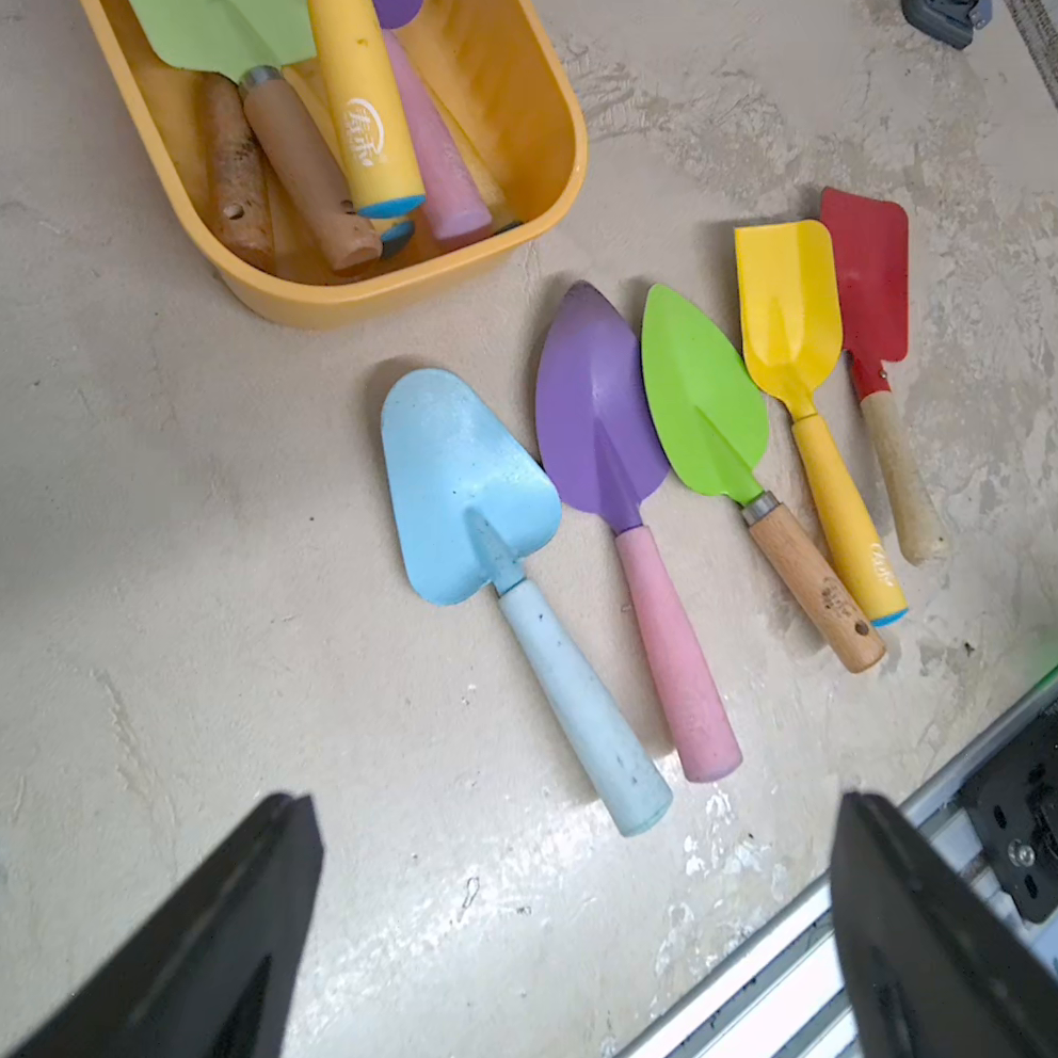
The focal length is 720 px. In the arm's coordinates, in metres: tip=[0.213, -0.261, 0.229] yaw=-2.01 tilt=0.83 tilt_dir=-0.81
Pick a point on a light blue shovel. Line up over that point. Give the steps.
Light blue shovel: at (464, 491)
Going straight down, the gripper lands at: (383, 711)
Gap right in the image: about 0.025 m
Gap up in the image: about 0.083 m
Image right, in the arm's axes = (cos(yaw), sin(yaw)) = (cos(-2.01), sin(-2.01)) = (-0.425, -0.905)
Image up, in the arm's axes = (-sin(yaw), cos(yaw)) = (0.905, -0.425)
Move = gap right * image right + gap up * image up = 0.025 * (-0.425, -0.905) + 0.083 * (0.905, -0.425) = (0.064, -0.058) m
New position = tip + move = (0.213, -0.261) + (0.064, -0.058) = (0.277, -0.319) m
Length of the move = sqrt(0.064^2 + (-0.058)^2) = 0.086 m
Lined up to begin with (within 0.02 m)? 0.086 >= 0.02, so no
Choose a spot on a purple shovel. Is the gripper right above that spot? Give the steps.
Purple shovel: at (597, 403)
Going straight down, the gripper lands at: (383, 711)
Gap right in the image: about 0.086 m
Gap up in the image: about 0.124 m
Image right, in the arm's axes = (cos(yaw), sin(yaw)) = (cos(-2.01), sin(-2.01)) = (-0.425, -0.905)
Image up, in the arm's axes = (-sin(yaw), cos(yaw)) = (0.905, -0.425)
Move = gap right * image right + gap up * image up = 0.086 * (-0.425, -0.905) + 0.124 * (0.905, -0.425) = (0.076, -0.131) m
New position = tip + move = (0.213, -0.261) + (0.076, -0.131) = (0.289, -0.392) m
Length of the move = sqrt(0.076^2 + (-0.131)^2) = 0.151 m
Lined up (within 0.02 m)? 0.151 >= 0.02, so no
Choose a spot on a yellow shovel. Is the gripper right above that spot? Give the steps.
Yellow shovel: at (784, 303)
Going straight down, the gripper lands at: (383, 711)
Gap right in the image: about 0.191 m
Gap up in the image: about 0.186 m
Image right, in the arm's axes = (cos(yaw), sin(yaw)) = (cos(-2.01), sin(-2.01)) = (-0.425, -0.905)
Image up, in the arm's axes = (-sin(yaw), cos(yaw)) = (0.905, -0.425)
Move = gap right * image right + gap up * image up = 0.191 * (-0.425, -0.905) + 0.186 * (0.905, -0.425) = (0.087, -0.252) m
New position = tip + move = (0.213, -0.261) + (0.087, -0.252) = (0.300, -0.513) m
Length of the move = sqrt(0.087^2 + (-0.252)^2) = 0.267 m
Lined up (within 0.02 m)? 0.267 >= 0.02, so no
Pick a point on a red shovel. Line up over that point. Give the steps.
Red shovel: at (871, 267)
Going straight down, the gripper lands at: (383, 711)
Gap right in the image: about 0.258 m
Gap up in the image: about 0.220 m
Image right, in the arm's axes = (cos(yaw), sin(yaw)) = (cos(-2.01), sin(-2.01)) = (-0.425, -0.905)
Image up, in the arm's axes = (-sin(yaw), cos(yaw)) = (0.905, -0.425)
Move = gap right * image right + gap up * image up = 0.258 * (-0.425, -0.905) + 0.220 * (0.905, -0.425) = (0.089, -0.327) m
New position = tip + move = (0.213, -0.261) + (0.089, -0.327) = (0.302, -0.588) m
Length of the move = sqrt(0.089^2 + (-0.327)^2) = 0.339 m
Lined up to begin with (within 0.02 m)? 0.339 >= 0.02, so no
